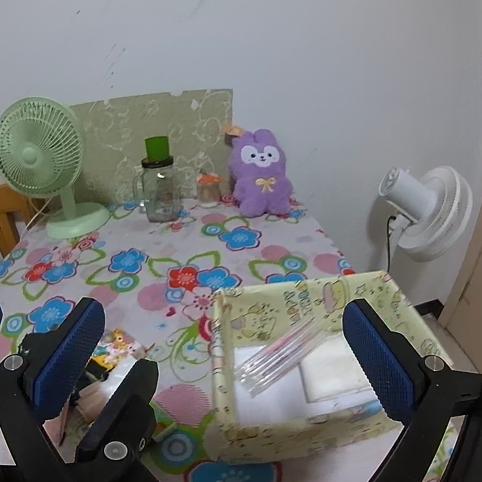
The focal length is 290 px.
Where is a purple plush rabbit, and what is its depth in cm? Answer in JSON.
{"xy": [262, 190], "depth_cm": 62.6}
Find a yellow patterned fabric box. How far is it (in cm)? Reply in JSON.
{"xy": [249, 315], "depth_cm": 28.7}
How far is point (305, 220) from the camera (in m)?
0.624
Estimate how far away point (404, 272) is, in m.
0.987
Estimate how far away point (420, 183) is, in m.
0.640
